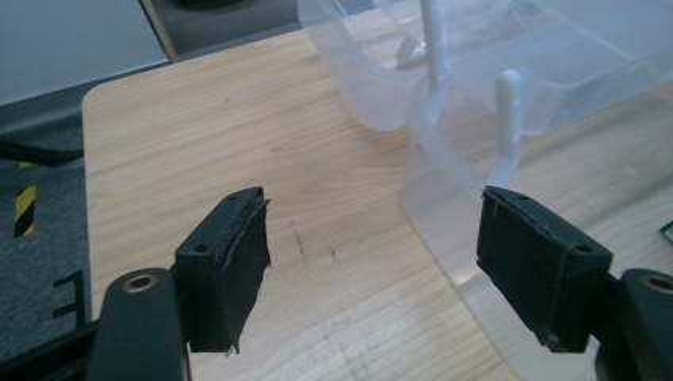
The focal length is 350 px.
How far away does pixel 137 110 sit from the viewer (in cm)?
35.7

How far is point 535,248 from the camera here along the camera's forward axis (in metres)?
0.077

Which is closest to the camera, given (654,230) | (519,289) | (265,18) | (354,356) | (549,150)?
(519,289)

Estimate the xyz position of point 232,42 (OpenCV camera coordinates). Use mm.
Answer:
(-450, -635, 1474)

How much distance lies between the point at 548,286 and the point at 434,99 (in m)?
0.144

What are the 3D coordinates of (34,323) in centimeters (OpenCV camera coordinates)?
(-72.3, 31.8, 81.6)

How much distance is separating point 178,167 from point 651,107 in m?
0.464

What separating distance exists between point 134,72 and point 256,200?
1458mm

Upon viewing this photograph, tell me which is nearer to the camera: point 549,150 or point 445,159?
point 445,159

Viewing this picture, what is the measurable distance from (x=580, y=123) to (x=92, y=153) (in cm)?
46.8

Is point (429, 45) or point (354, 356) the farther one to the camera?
point (354, 356)

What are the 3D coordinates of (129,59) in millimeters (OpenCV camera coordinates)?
(-753, -472, 1239)

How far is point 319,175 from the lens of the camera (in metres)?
0.303

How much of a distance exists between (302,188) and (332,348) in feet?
0.428

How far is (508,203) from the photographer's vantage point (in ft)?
0.292

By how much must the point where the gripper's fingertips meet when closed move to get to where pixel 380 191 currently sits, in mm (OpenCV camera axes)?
(27, -6, 178)

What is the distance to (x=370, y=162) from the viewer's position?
12.22 inches

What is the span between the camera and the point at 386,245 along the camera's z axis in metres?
0.263

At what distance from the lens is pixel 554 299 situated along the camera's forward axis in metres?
0.072

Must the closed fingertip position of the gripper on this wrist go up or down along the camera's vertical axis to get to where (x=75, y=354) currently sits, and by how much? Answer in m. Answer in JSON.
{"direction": "down", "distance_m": 0.021}

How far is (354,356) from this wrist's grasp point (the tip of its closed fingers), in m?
0.144

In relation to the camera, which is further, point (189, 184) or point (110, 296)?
point (189, 184)

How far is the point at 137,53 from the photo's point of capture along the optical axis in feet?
4.049

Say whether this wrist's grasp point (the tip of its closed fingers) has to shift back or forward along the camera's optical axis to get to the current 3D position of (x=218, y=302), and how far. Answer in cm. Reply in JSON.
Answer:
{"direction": "back", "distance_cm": 4.3}

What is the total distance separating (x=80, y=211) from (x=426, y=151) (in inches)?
44.32

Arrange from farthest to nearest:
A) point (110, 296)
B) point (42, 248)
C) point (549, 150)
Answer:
point (42, 248) → point (549, 150) → point (110, 296)

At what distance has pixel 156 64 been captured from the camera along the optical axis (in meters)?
1.295
